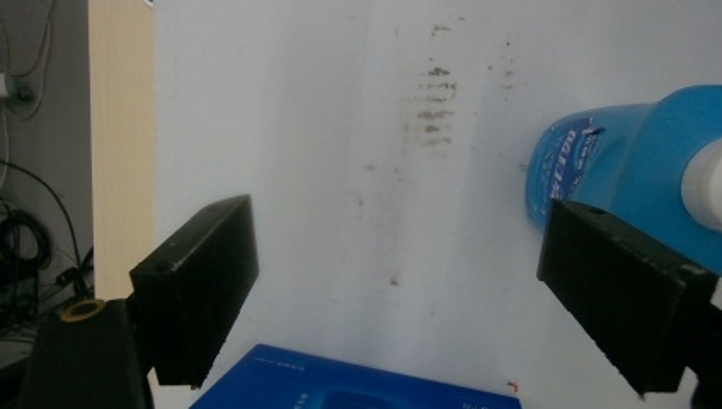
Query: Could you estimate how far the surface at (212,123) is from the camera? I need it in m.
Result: 0.343 m
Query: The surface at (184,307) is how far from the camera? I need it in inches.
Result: 2.8 in
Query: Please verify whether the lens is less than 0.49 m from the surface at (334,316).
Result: yep
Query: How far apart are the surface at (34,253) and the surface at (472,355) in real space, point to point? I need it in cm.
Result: 148.2 cm
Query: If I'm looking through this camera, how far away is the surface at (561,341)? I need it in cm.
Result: 30.4 cm
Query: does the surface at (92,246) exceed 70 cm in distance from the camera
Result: yep
